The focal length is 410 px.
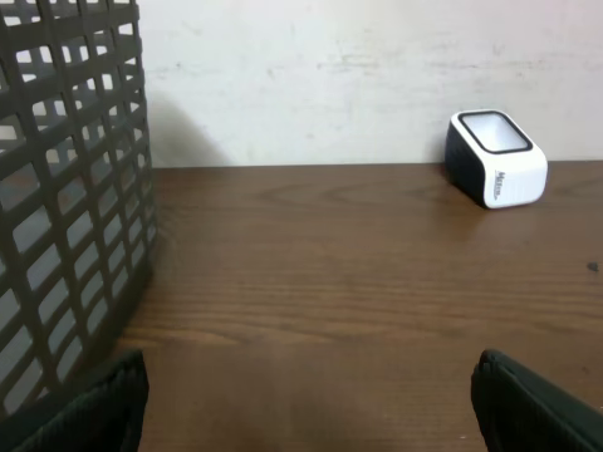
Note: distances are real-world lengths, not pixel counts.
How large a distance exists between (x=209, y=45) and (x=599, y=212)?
534 mm

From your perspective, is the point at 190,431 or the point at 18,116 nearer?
the point at 18,116

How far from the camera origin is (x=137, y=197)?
1.060ft

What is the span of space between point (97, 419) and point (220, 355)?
242mm

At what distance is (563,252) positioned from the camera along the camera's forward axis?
0.416 metres

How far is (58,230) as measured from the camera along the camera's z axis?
21.7cm

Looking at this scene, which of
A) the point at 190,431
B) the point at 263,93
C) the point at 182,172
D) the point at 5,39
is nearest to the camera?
the point at 5,39

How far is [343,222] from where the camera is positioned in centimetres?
47.5

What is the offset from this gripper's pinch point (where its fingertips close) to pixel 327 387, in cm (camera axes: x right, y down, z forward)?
(1.8, 7.9, 18.9)

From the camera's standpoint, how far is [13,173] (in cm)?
18.0

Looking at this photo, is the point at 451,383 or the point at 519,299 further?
the point at 519,299

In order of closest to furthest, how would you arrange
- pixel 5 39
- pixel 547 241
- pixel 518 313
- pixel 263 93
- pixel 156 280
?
pixel 5 39
pixel 518 313
pixel 156 280
pixel 547 241
pixel 263 93

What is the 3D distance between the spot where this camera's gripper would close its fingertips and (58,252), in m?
0.181

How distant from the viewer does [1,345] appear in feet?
0.594

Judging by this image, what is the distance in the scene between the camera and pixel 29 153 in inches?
7.44

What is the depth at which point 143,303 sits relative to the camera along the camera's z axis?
14.23 inches

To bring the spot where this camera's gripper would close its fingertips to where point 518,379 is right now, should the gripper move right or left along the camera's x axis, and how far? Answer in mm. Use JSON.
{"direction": "right", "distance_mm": 41}

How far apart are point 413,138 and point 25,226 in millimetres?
527

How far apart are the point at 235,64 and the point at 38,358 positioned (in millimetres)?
446

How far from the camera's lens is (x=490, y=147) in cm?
48.9

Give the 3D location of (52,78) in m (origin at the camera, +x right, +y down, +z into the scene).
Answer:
(-0.124, -0.073, 0.203)

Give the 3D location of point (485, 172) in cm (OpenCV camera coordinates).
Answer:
(21.5, -6.2, 47.3)

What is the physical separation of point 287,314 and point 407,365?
106mm

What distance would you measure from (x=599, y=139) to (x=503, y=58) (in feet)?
0.705

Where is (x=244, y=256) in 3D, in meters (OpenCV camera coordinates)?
(-0.058, 0.032, 0.420)

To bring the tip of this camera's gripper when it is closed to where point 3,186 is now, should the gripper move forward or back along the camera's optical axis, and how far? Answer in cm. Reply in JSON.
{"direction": "forward", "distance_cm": 7.9}

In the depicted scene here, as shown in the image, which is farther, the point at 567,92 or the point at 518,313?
the point at 567,92
